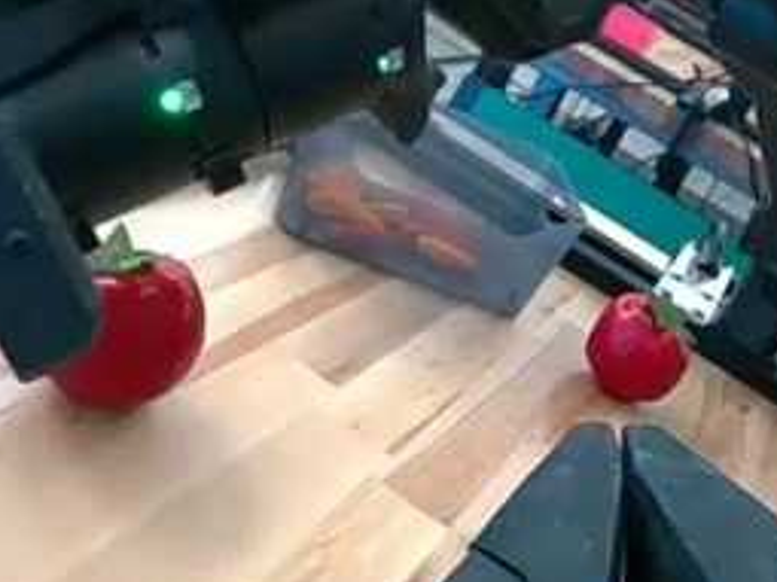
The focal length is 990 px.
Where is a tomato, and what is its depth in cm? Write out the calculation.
Pixel: (635, 345)
Opposite edges: (600, 317), (672, 388)
Size in the image = √((672 − 600)² + (388 − 317)²) = 101 px
Actual size ≈ 6.4 cm
Distance = focal length × actual size / size in the image = 990 × 6.4 / 101 = 62.7 cm
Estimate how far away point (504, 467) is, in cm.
51.8
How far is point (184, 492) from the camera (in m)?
0.392
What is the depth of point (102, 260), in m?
0.389
